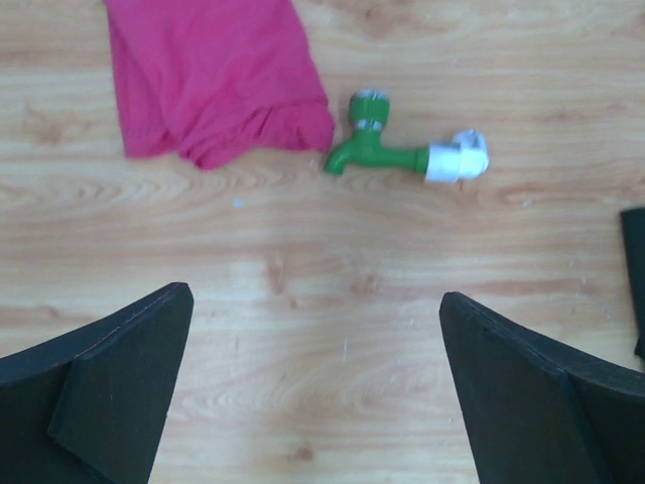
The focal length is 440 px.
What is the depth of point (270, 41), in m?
0.406
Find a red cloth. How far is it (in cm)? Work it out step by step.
Location: (204, 71)
Edge pixels: (115, 90), (313, 64)
Apparent span = √((313 - 115)² + (90 - 64)²) = 200 px
Physical span ≈ 19.2 cm
Distance from the camera = focal length × physical span / apparent span = 440 × 19.2 / 200 = 42.2 cm
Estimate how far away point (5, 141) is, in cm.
41.2
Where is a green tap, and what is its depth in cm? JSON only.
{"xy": [370, 151], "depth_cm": 40.1}
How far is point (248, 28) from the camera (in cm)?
40.6
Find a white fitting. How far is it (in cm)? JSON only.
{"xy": [456, 159], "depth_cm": 39.2}
